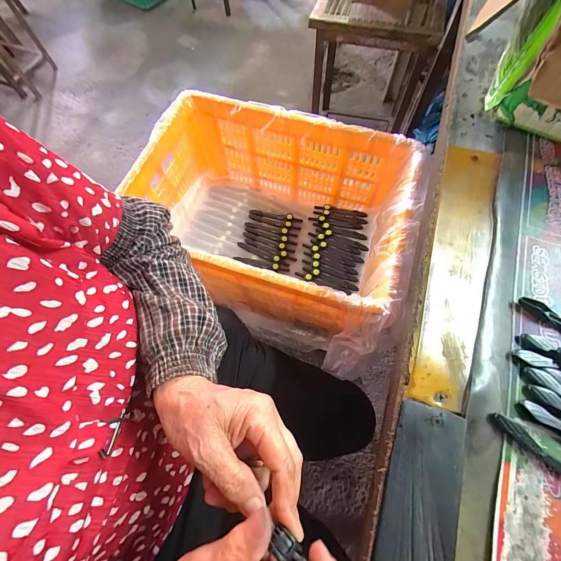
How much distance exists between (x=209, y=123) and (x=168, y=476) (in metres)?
0.700

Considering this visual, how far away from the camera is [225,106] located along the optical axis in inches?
24.41

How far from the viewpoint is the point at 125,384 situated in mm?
238

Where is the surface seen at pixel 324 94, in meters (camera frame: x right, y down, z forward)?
(0.198, -0.835, 1.310)

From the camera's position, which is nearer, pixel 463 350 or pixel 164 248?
pixel 463 350

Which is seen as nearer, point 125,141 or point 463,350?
point 463,350

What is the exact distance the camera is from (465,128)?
1.146ft

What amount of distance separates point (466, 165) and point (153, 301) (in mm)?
365

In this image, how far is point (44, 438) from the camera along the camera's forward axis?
182 millimetres

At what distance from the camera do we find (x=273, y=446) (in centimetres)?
19.2

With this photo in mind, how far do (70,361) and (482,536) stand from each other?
317 mm

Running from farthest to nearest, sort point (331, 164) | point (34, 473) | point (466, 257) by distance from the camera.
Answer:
point (331, 164), point (466, 257), point (34, 473)

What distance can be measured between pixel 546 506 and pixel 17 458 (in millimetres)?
357

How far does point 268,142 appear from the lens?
0.646 metres

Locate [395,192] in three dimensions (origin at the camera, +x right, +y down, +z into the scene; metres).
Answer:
(0.210, -0.161, 0.530)

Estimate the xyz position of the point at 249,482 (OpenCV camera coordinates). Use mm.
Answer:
(-20, 133, 189)

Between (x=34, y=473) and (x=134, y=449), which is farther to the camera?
(x=134, y=449)

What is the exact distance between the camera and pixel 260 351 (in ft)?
1.434

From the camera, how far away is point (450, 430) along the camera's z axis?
0.721ft

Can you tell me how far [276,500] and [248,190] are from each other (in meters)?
0.716

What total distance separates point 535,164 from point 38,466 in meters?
0.518

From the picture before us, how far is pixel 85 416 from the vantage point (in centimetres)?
20.7

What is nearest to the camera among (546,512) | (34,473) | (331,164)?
(34,473)
